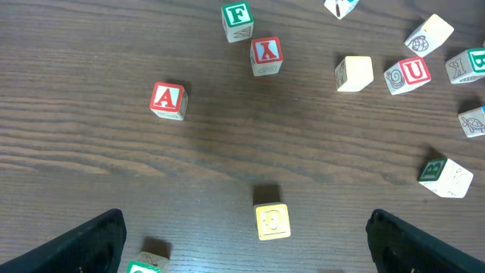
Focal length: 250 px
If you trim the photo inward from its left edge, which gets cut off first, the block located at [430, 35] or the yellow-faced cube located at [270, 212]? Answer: The yellow-faced cube.
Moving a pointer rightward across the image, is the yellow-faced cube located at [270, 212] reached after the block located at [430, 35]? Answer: No.
